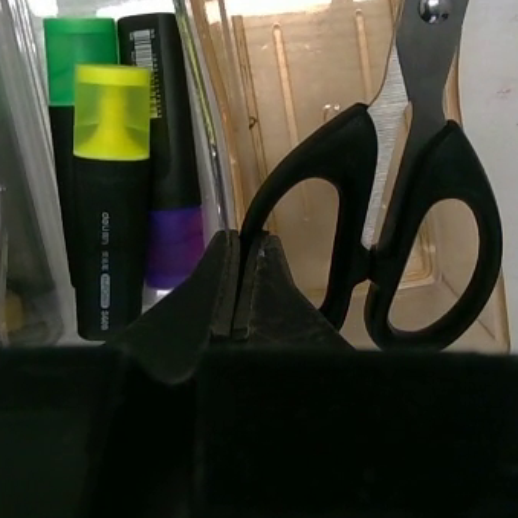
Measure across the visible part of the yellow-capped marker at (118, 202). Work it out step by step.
True span ≈ 2.6 cm
Opposite edges: (75, 202), (148, 202)
Span in pixels = 148 − 75 = 73 px
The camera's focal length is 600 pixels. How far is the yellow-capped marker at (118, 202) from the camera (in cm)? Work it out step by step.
Depth = focal length × true span / span in pixels = 600 × 2.6 / 73 = 21.4 cm
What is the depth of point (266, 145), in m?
0.24
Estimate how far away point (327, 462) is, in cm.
3.1
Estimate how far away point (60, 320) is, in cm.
25.5
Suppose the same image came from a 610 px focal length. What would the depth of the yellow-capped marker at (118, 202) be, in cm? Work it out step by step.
Depth = focal length × true span / span in pixels = 610 × 2.6 / 73 = 21.7 cm
